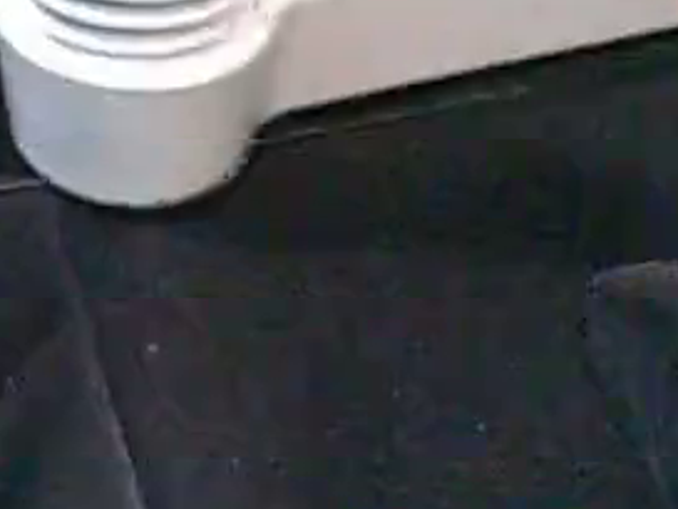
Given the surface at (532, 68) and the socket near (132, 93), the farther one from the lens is the surface at (532, 68).
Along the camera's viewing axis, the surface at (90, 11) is 0.177 meters out.
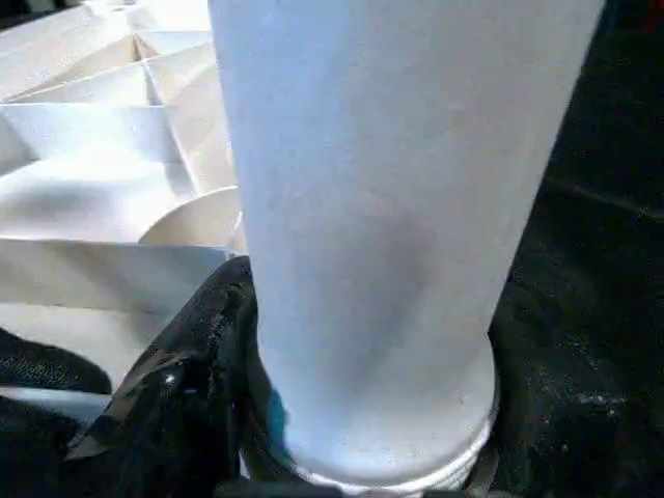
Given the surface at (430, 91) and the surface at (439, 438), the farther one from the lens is the surface at (439, 438).
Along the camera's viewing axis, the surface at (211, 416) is 0.070 meters out.
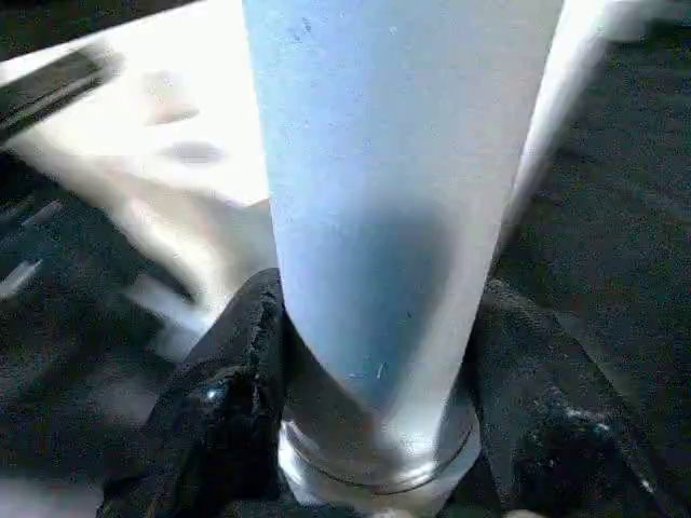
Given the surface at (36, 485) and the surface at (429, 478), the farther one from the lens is the surface at (36, 485).
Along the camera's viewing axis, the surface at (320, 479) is 0.097 meters out.
